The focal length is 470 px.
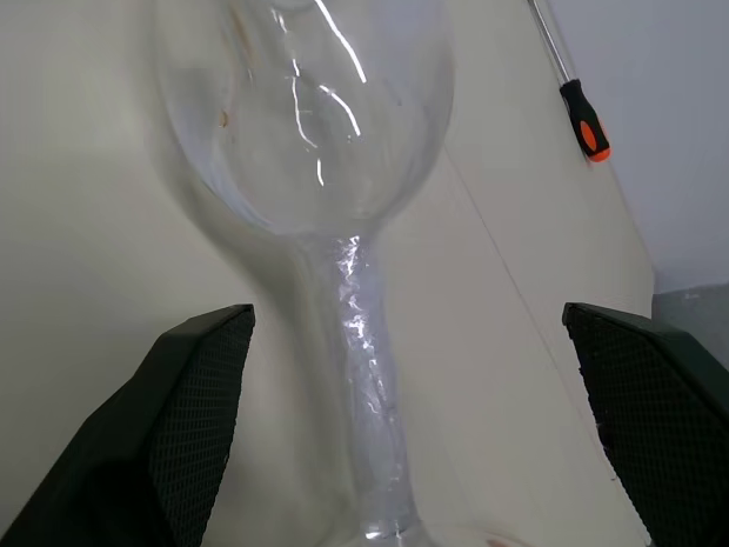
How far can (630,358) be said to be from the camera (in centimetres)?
7.6

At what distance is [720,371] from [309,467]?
8.8 centimetres

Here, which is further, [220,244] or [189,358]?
[220,244]

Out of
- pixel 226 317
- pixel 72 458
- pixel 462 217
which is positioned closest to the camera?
pixel 72 458

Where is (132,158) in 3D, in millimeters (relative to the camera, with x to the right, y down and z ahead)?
(-54, -27, 107)

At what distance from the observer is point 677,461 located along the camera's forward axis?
66 millimetres

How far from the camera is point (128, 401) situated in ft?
0.202

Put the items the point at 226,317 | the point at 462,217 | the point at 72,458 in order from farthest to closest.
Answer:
the point at 462,217 > the point at 226,317 > the point at 72,458

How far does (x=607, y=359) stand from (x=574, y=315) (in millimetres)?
14

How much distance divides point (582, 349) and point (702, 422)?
3.2 cm

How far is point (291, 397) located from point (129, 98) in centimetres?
8.2

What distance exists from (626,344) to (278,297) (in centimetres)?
8.0

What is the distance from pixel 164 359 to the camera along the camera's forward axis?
0.069 meters

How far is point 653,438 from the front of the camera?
0.071m

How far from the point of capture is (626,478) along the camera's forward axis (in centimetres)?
7.8

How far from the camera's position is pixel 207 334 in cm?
7.5

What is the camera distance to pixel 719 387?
0.063 metres

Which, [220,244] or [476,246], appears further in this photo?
[476,246]

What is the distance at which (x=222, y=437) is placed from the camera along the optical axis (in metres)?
0.082

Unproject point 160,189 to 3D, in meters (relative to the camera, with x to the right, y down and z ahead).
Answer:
(-0.048, -0.020, 0.110)

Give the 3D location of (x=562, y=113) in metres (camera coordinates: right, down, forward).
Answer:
(0.204, -0.164, 0.472)

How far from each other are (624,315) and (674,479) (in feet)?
0.094

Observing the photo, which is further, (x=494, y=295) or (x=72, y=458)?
(x=494, y=295)
